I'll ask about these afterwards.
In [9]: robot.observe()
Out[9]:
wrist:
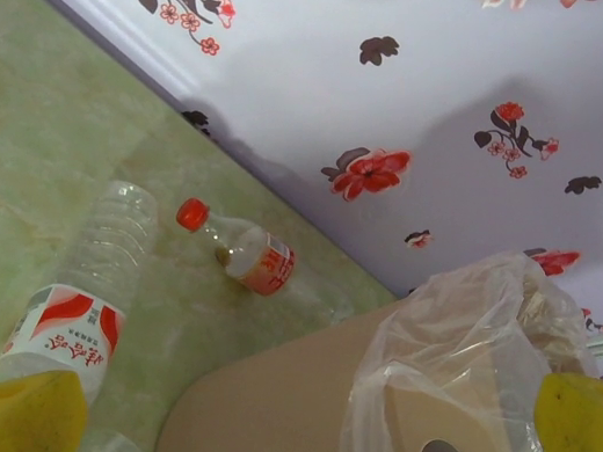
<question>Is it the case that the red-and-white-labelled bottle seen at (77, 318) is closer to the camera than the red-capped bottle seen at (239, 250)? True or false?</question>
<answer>true</answer>
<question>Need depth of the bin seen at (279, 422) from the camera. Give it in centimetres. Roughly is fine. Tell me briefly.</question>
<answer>29 cm, roughly.</answer>
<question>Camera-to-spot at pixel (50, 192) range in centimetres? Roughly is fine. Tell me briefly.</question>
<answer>About 38 cm from the camera.</answer>
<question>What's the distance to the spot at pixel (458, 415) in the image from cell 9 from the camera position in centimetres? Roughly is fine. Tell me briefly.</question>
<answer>About 20 cm from the camera.</answer>
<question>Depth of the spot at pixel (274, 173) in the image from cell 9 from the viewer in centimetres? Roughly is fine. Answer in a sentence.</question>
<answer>The spot at pixel (274, 173) in the image from cell 9 sits about 63 cm away.</answer>
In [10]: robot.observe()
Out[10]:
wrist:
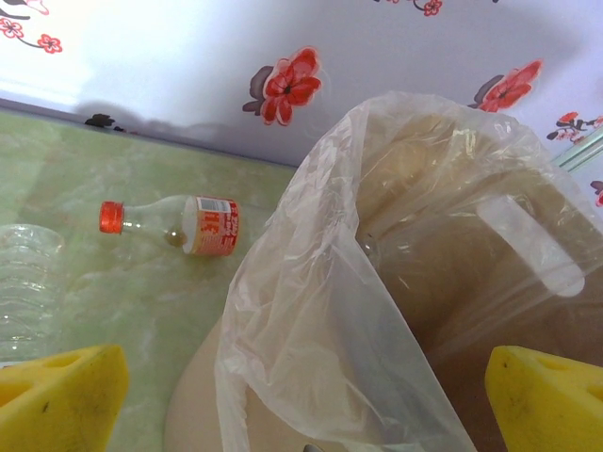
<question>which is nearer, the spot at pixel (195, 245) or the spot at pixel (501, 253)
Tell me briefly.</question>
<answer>the spot at pixel (501, 253)</answer>
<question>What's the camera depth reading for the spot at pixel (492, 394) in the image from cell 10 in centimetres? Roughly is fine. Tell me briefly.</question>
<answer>Around 9 cm.</answer>
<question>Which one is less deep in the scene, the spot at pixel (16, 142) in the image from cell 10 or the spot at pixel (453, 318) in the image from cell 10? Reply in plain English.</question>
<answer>Should be the spot at pixel (453, 318) in the image from cell 10.</answer>
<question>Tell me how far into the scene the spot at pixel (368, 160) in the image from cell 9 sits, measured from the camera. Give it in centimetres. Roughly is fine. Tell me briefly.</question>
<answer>It's about 60 cm away.</answer>
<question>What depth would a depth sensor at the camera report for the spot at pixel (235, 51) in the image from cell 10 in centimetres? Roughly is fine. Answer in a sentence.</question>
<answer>The camera is 42 cm from the spot at pixel (235, 51) in the image from cell 10.</answer>
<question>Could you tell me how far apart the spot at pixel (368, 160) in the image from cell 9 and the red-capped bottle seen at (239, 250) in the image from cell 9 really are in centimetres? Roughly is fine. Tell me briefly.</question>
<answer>I get 22 cm.</answer>
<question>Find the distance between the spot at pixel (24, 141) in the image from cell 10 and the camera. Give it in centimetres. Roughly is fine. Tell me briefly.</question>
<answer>Maybe 38 cm.</answer>
